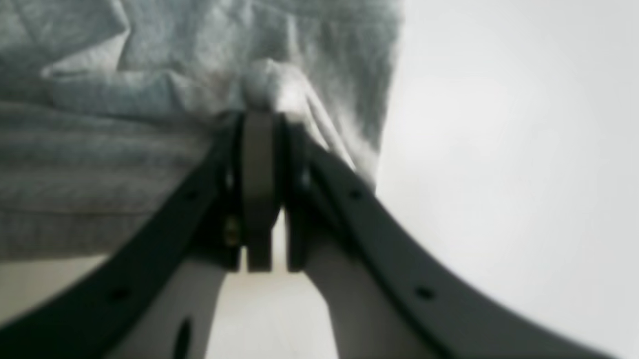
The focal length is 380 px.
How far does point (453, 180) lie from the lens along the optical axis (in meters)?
0.185

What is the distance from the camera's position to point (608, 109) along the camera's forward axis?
187mm

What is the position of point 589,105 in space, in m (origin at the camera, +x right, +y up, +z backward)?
(0.121, 0.034, -0.185)

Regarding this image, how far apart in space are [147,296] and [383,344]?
0.040 metres

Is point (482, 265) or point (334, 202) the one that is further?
point (482, 265)

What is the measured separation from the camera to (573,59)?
17.9cm

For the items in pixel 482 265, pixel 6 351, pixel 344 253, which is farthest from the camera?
pixel 482 265

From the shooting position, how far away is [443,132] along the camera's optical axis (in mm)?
180

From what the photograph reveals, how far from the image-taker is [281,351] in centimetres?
18.6

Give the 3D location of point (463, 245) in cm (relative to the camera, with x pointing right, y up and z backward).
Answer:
(6.7, -3.1, -19.1)

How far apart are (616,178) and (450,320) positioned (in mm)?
182

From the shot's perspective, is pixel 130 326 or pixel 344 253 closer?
pixel 130 326

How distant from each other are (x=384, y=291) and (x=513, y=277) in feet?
0.525

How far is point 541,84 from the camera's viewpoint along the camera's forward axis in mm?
179

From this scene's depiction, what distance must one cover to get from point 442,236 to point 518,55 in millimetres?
88

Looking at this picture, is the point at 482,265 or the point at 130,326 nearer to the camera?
the point at 130,326

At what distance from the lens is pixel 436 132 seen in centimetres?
18.0

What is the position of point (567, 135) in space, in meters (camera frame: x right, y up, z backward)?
(0.112, 0.021, -0.186)

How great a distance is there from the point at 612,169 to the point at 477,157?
0.211 ft

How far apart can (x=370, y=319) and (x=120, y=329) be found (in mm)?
41

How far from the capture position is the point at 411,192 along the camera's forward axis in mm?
184

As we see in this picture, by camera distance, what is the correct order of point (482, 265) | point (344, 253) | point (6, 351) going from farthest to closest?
point (482, 265) → point (344, 253) → point (6, 351)

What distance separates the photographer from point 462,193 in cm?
18.7
